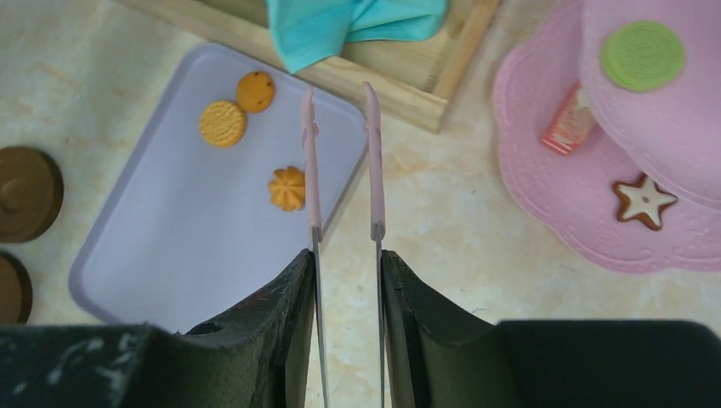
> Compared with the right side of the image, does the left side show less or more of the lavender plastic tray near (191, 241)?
more
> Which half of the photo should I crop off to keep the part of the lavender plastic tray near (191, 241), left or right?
right
